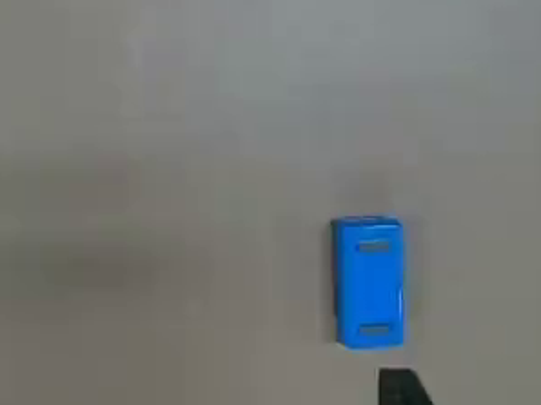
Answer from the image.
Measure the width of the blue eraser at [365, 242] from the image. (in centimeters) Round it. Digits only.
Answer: 6
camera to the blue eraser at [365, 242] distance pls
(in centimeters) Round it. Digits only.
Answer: 59
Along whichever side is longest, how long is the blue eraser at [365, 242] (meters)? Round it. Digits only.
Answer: 0.11
